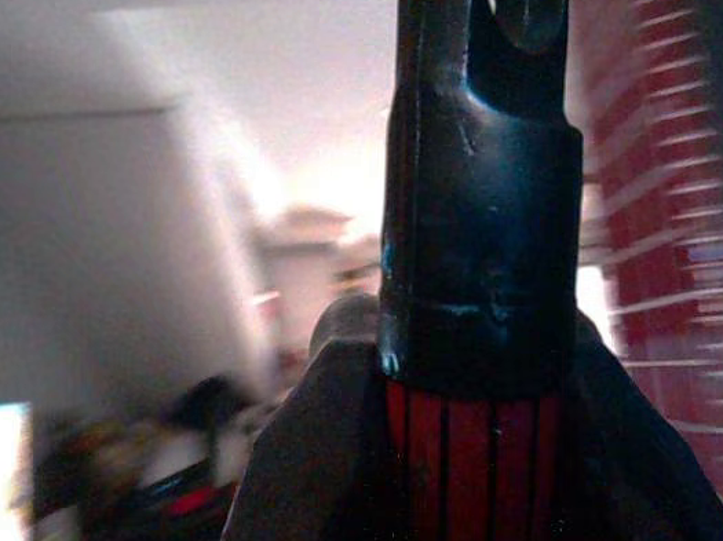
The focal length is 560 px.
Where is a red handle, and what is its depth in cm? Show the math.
Location: (477, 459)
Endpoints: (409, 499), (552, 499)
Size in the image = 552 - 409 = 143 px
True size ≈ 1.6 cm
Distance = focal length * true size / size in the image = 560 * 1.6 / 143 = 6.3 cm
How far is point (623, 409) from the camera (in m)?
0.060
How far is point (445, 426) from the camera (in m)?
0.061
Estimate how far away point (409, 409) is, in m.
0.062
